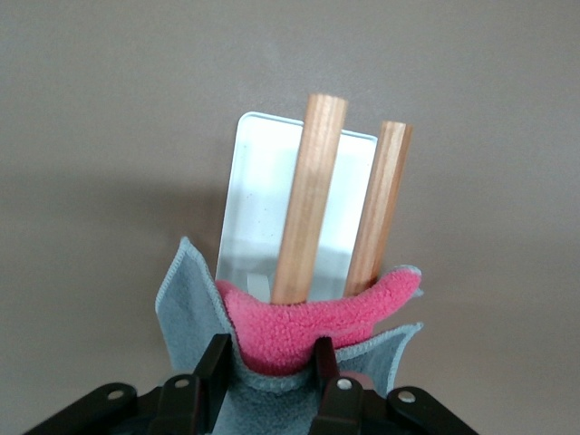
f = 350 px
<question>how far do my fingers have to go to hit the cloth at (300, 323), each way
Answer in cm.</question>
<answer>1.3 cm right; 2.4 cm up; 2.2 cm back</answer>
